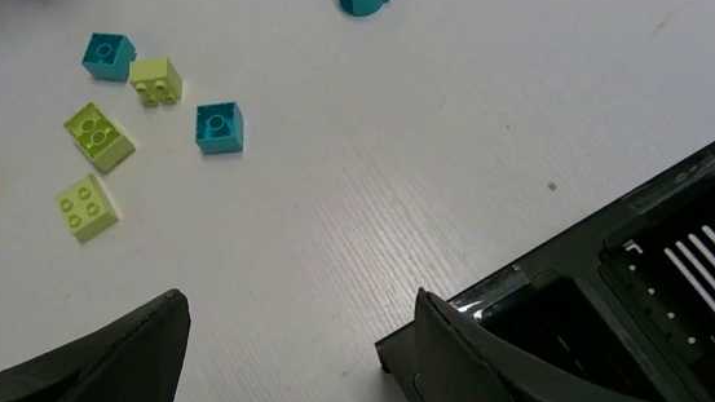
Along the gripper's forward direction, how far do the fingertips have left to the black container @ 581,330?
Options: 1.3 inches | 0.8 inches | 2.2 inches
1.3 inches
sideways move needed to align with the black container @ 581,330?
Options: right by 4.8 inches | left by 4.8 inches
right by 4.8 inches
